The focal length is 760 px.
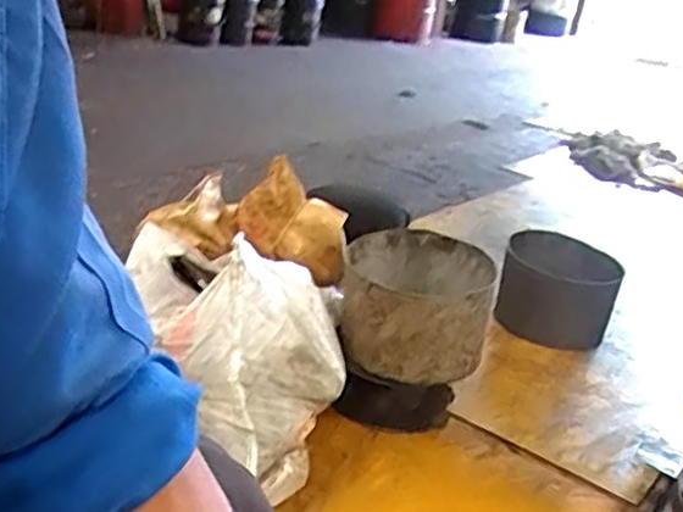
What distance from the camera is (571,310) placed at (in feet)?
5.506

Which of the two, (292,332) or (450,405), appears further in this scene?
(450,405)

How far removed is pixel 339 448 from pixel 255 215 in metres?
0.443

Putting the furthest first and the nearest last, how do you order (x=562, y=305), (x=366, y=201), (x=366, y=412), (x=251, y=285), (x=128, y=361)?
(x=366, y=201)
(x=562, y=305)
(x=366, y=412)
(x=251, y=285)
(x=128, y=361)

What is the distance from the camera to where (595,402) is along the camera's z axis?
1.558 meters

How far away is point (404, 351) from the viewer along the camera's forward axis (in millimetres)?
1308

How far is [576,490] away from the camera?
4.217 feet

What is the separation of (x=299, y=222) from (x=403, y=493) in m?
0.535

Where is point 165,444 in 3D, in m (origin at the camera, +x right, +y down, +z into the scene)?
(-0.082, 0.087, 0.352)

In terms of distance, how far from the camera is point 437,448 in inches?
53.13

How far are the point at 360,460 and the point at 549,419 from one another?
0.413 m

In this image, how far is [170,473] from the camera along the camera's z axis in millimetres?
352

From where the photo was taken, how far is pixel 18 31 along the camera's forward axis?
0.271m

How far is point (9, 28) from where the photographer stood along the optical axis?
0.876ft

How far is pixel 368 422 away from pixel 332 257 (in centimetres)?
32.5

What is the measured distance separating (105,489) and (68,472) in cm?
1.8

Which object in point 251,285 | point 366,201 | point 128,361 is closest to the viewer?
point 128,361

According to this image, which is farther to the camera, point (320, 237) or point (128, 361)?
point (320, 237)

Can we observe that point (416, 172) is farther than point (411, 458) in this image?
Yes

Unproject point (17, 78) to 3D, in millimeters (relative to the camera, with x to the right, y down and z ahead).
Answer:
(-115, -63, 271)

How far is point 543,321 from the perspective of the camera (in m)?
1.748

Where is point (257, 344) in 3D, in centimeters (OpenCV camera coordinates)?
(-13.4, 14.2, 122.1)

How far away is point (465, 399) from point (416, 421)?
0.420ft
